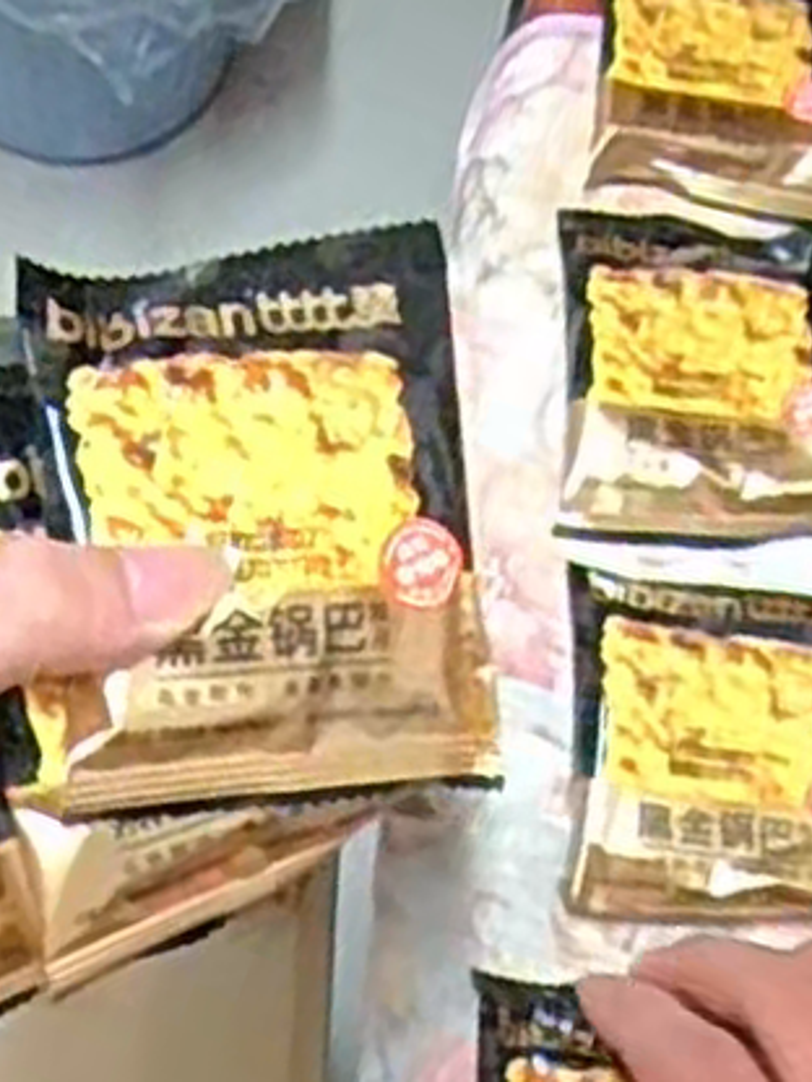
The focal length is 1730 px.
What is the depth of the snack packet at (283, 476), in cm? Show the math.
Endpoints: (264, 247), (264, 796)
Actual span ≈ 9.3 cm
Apparent span = 796 − 247 = 549 px
Distance = focal length × actual span ÷ apparent span = 1730 × 9.3 ÷ 549 = 29.3 cm
